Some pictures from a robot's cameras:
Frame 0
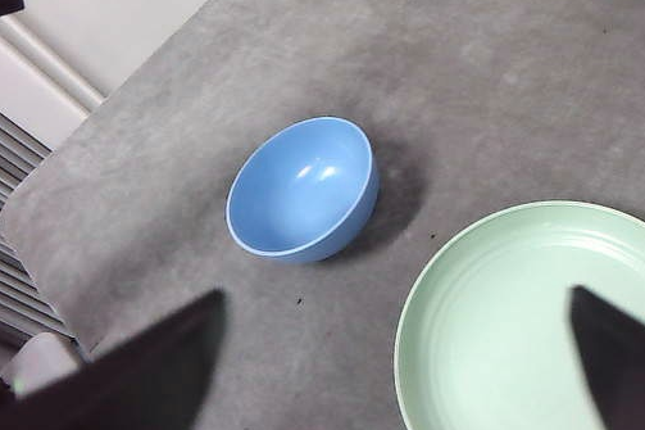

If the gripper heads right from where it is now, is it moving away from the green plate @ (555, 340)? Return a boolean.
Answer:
False
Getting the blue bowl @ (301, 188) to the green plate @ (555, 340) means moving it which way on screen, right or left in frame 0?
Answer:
right
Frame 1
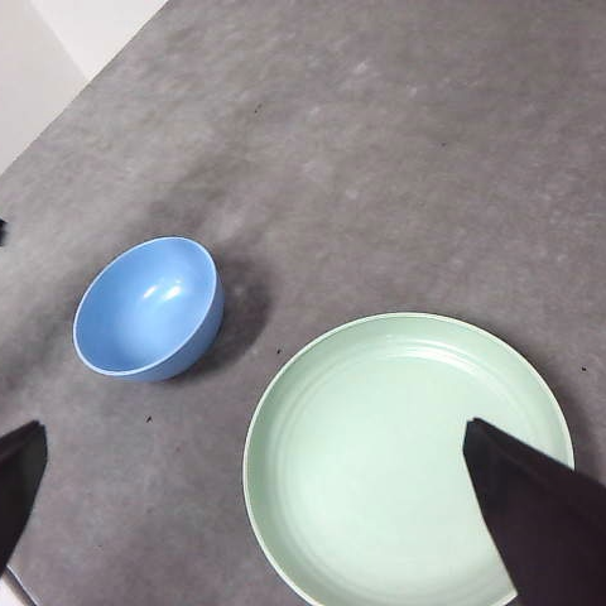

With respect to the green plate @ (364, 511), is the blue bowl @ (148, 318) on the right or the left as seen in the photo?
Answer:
left
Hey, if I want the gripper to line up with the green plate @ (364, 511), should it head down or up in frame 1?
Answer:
down
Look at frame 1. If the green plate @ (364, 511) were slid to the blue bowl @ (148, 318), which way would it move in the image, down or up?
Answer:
up
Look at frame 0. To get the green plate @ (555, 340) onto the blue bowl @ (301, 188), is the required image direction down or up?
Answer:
up
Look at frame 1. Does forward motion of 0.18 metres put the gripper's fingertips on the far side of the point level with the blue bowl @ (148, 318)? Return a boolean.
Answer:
False
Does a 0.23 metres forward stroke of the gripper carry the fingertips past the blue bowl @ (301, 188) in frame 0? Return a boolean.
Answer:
False
